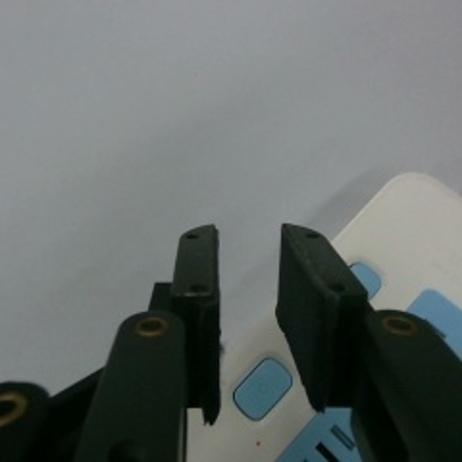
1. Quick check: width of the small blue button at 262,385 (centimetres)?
1.2
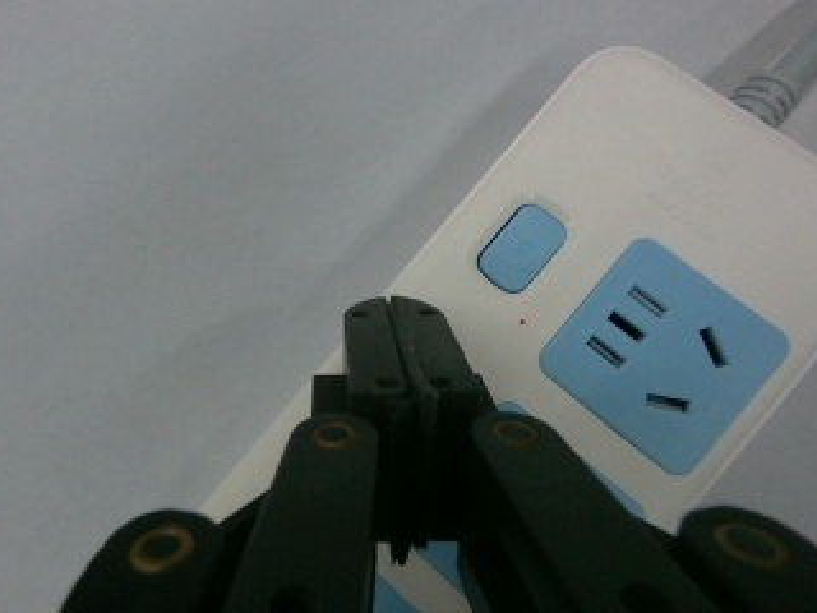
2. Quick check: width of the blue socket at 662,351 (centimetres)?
3.4
